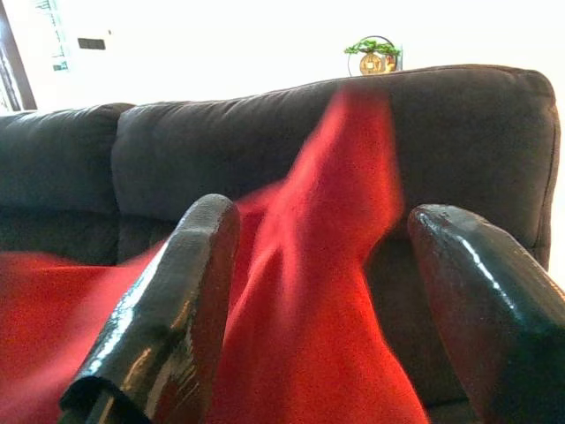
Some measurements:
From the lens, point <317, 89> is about 46.4 centimetres away.
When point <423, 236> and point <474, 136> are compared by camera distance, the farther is point <474, 136>.
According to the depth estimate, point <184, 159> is 54.0 centimetres from the camera.
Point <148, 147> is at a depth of 57.7 centimetres.
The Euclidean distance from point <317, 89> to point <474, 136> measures 19.7 centimetres.
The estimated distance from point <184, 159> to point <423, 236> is 49.3 centimetres.
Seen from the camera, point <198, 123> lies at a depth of 53.3 centimetres.
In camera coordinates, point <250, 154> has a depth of 48.6 centimetres.
